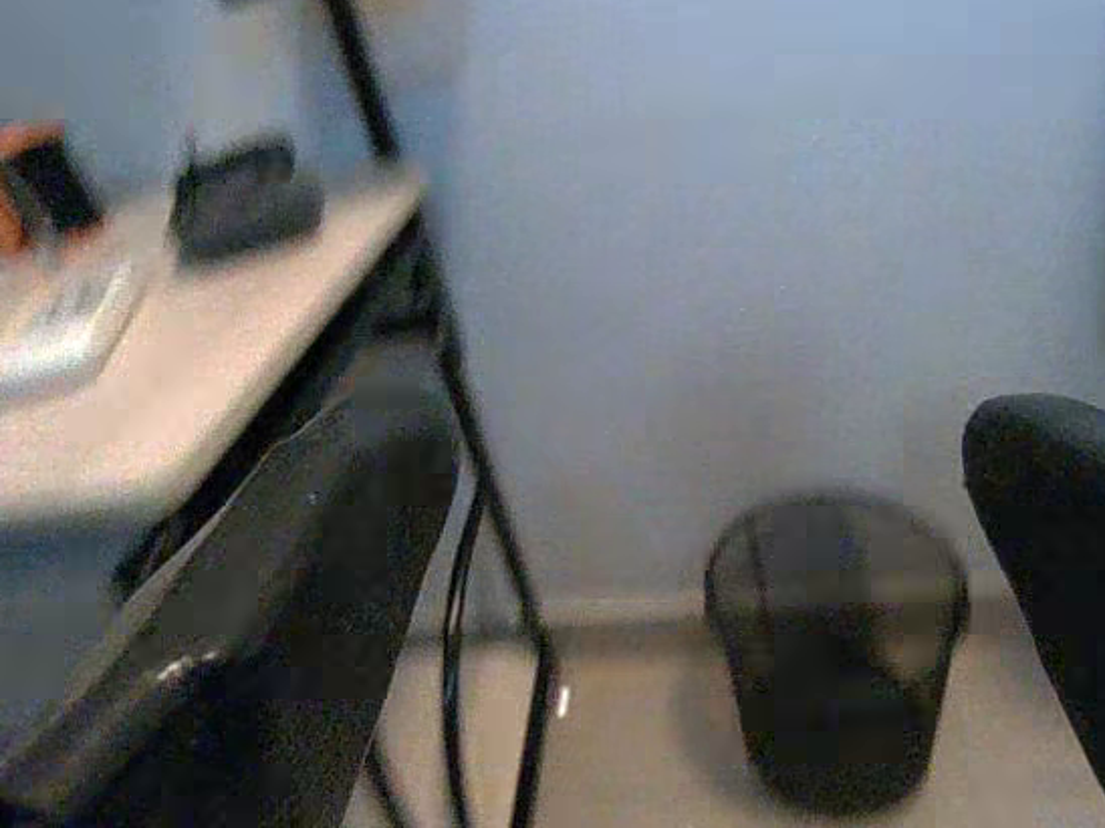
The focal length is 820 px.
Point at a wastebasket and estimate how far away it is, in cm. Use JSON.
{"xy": [837, 667], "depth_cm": 92.2}
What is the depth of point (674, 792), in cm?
88.7
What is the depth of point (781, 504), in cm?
88.1
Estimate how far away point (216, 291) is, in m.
0.492
